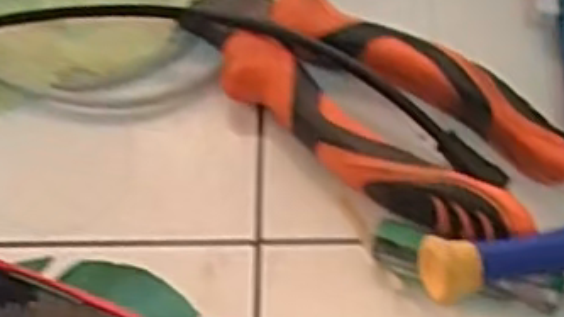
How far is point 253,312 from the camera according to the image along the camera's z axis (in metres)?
0.271

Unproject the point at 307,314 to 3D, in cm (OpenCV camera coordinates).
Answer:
(0.7, 4.3, 27.1)

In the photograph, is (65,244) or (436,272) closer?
(436,272)

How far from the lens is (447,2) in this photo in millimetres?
329

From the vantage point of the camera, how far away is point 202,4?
12.19 inches

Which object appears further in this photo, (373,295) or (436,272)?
(373,295)

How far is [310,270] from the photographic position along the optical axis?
0.912ft

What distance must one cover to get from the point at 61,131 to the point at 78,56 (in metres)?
0.026

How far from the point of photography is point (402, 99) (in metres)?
0.292

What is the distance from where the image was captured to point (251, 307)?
10.71 inches

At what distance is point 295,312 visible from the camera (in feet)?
0.890

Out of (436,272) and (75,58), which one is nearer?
(436,272)

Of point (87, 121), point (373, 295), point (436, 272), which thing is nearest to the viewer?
point (436, 272)

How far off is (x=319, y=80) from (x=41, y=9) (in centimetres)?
9.4

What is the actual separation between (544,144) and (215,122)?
0.324ft

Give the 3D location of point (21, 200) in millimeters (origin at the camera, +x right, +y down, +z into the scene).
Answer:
(-74, 12, 286)

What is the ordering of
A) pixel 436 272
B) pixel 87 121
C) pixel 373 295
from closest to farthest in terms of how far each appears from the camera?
pixel 436 272 < pixel 373 295 < pixel 87 121

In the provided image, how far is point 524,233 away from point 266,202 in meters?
0.075

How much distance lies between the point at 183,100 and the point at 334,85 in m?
0.049

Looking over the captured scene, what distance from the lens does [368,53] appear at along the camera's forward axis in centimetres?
29.8

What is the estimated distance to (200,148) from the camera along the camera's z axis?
0.980 ft

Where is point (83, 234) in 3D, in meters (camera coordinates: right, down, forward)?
(-0.056, 0.022, 0.282)

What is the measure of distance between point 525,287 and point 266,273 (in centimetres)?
7.2
